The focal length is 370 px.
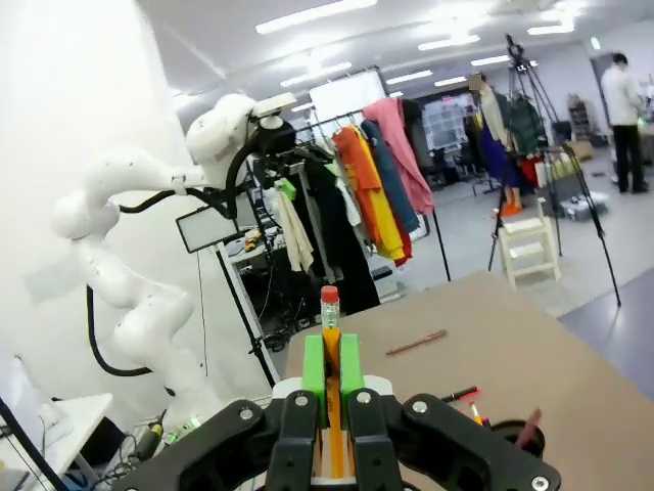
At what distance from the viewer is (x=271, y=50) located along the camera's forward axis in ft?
12.03

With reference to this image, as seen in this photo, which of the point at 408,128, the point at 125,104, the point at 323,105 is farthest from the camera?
the point at 323,105

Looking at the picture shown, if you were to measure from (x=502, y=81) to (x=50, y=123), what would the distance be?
6.46 meters

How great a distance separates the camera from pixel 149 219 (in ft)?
5.33

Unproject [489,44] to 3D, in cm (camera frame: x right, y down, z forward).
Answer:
(274.4, -359.9, 516.0)

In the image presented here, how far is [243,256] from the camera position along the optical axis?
9.912 ft

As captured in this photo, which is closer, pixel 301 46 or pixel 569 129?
pixel 301 46

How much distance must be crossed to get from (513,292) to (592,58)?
6.92 metres

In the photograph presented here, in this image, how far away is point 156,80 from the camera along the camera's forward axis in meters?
1.73

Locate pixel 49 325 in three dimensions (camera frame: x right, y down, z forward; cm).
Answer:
(-145.3, 35.8, 153.2)

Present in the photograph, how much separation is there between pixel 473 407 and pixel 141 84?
196.6 centimetres

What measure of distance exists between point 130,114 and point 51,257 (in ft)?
2.69

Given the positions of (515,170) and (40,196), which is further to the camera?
(515,170)

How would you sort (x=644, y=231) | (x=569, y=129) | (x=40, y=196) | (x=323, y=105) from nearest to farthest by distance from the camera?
(x=40, y=196), (x=644, y=231), (x=323, y=105), (x=569, y=129)

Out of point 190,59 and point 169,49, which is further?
point 190,59

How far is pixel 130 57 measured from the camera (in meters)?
1.55

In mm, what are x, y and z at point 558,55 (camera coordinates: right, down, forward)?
(4051, -3538, 4950)

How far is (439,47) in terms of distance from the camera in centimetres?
505.3

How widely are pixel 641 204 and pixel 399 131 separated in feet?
10.85

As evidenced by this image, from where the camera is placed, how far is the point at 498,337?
69.5 centimetres

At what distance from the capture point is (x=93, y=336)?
0.86 metres

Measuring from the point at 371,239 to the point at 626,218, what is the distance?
2.97 meters

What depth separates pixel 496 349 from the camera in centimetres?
66.5
